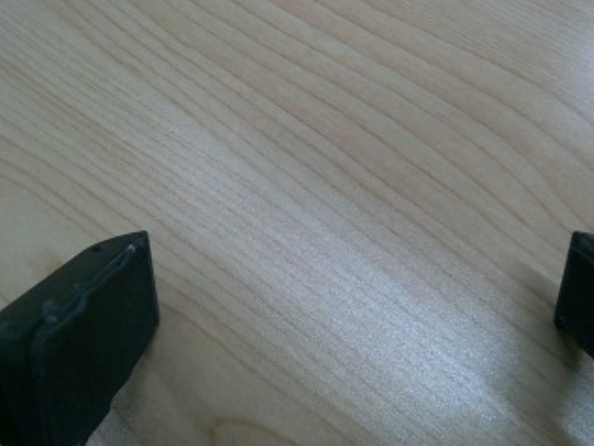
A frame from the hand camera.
Question: Which one is deeper in the image, pixel (74, 42) or pixel (102, 177)?
Answer: pixel (74, 42)

Question: What's the depth to pixel (469, 175)?
Answer: around 4.4 in

Question: What's the 3D distance pixel (469, 175) to pixel (150, 207)?
Answer: around 3.5 in

Question: nearer the camera? pixel (150, 207) or pixel (139, 323)
Answer: pixel (139, 323)

Question: Kindly provide the distance between pixel (259, 373) and pixel (102, 177).
Answer: around 2.8 in

Question: In this picture, how far from the camera is pixel (259, 373)?
Answer: around 3.6 in

Question: How far away from the viewer does pixel (255, 306) sit?
Answer: around 3.9 in

